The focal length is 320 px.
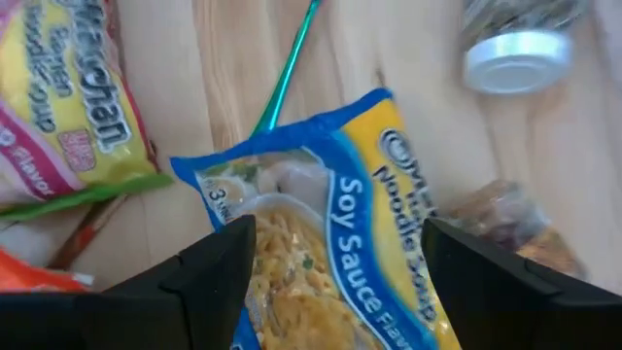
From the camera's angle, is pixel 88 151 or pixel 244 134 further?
pixel 244 134

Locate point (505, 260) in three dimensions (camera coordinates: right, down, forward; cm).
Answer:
(4.5, 2.0, 7.3)

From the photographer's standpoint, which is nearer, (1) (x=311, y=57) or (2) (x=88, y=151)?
(2) (x=88, y=151)

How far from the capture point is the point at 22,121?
13.9 cm

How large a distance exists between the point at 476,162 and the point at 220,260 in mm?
158

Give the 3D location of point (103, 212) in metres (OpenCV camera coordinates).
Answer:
(-0.115, 0.020, 0.172)

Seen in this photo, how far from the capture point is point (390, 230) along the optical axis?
12.9 cm

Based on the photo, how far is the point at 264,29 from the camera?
0.19 meters

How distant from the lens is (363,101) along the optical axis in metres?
0.17

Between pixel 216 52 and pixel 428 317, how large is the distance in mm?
176

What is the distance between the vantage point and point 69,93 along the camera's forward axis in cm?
14.4

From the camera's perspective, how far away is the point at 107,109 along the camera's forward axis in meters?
0.15

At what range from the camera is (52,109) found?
141 millimetres

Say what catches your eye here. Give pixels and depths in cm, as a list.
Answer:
- jar (514, 53): 14.5 cm
- blue soup packet (339, 224): 12.5 cm

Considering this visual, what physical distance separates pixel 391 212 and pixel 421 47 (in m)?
0.11

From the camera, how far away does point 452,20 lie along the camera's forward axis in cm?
18.8

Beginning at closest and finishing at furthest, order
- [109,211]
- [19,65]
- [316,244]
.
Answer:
[316,244] → [19,65] → [109,211]

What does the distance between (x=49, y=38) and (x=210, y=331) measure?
0.16 metres
